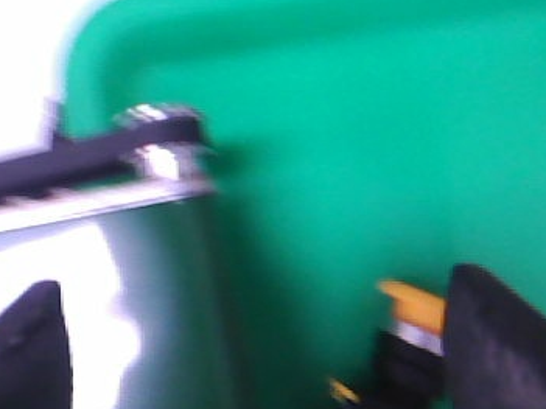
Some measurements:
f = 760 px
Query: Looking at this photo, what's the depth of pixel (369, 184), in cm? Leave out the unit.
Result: 30.2
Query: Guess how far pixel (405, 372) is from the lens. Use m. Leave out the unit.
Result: 0.268
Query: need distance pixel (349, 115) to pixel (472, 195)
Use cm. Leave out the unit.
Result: 5.7
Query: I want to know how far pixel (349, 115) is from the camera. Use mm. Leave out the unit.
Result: 306
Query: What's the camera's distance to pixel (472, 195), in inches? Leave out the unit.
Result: 12.0
